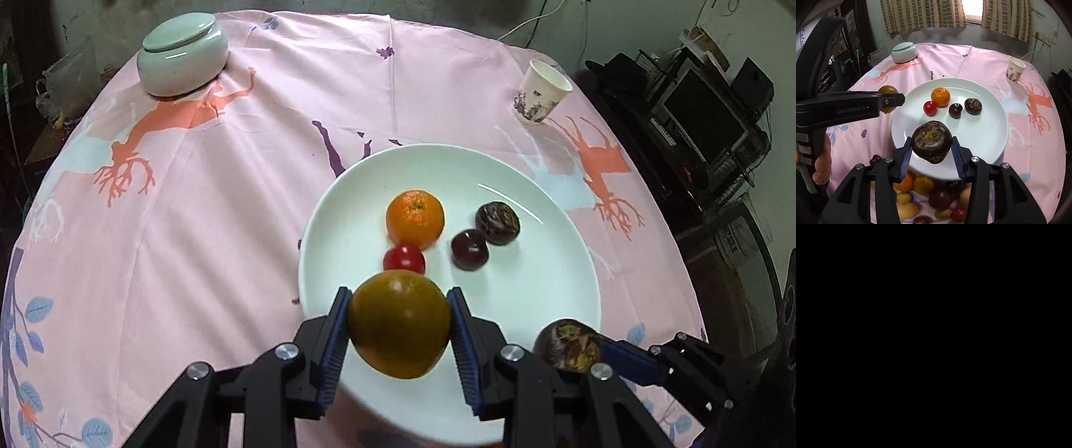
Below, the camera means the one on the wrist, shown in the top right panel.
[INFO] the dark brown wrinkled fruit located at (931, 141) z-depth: 10 centimeters
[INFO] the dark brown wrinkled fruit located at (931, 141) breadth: 4 centimeters
